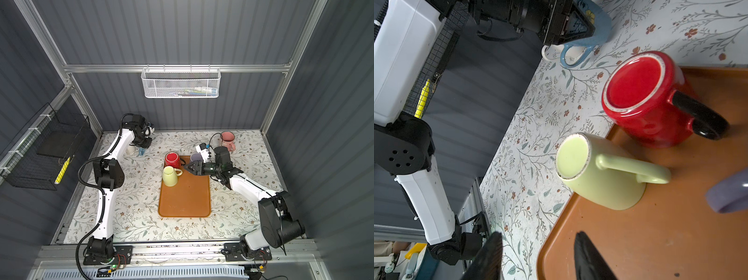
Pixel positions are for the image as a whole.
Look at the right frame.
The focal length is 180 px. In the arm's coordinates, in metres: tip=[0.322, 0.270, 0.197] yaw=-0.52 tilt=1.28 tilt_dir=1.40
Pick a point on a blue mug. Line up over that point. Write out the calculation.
Blue mug: pixel (603, 30)
Where the gripper would land: (664, 261)
Gap right in the image ≈ 0.050 m, ignoring height (the point only appears left of the landing spot because of the viewpoint)
Gap up in the image ≈ 0.354 m
Image right, in the arm's axes = (cos(yaw), sin(yaw)) = (cos(-0.52), sin(-0.52)) = (0.868, -0.497)
Image up, in the arm's axes = (-sin(yaw), cos(yaw)) = (0.497, 0.868)
Move = gap right * image right + gap up * image up = 0.050 * (0.868, -0.497) + 0.354 * (0.497, 0.868) = (0.219, 0.282) m
New position = tip + move = (0.322, 0.270) + (0.219, 0.282) = (0.541, 0.552) m
Length of the move = sqrt(0.219^2 + 0.282^2) = 0.357 m
Already lined up (within 0.02 m)? 0.357 >= 0.02, so no
